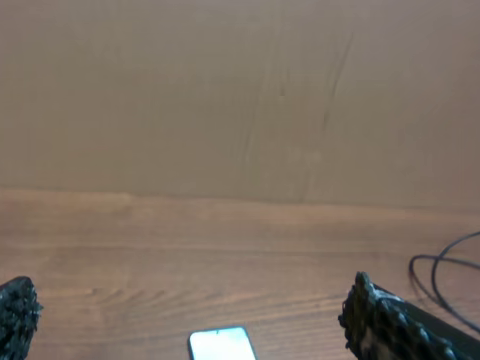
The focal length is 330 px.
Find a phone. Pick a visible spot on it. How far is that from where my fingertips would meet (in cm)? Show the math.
Where the fingertips would meet: pixel (193, 295), depth ≈ 9.5 cm
Phone: pixel (217, 344), depth ≈ 39.4 cm
Forward = object depth - fingertip depth = 39.4 - 9.5 = 29.9 cm
Right of the fingertips ≈ 2.6 cm
Down from the fingertips ≈ 16.6 cm
Total distance = sqrt(forward^2 + right^2 + down^2) = sqrt(29.9^2 + 2.6^2 + 16.6^2) = 34.3 cm
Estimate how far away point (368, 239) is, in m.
0.621
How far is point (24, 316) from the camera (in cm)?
8.9
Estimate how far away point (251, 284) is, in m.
0.495
